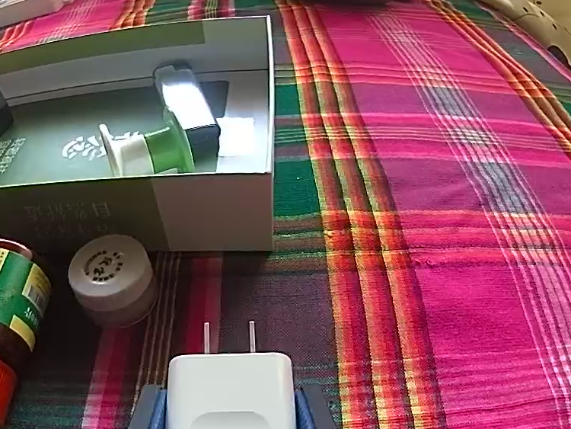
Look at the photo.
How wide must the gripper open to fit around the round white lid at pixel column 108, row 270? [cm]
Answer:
2.7 cm.
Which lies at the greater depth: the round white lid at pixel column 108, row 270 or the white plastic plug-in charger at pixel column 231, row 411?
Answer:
The round white lid.
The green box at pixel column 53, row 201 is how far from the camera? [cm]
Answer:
15.3 cm.
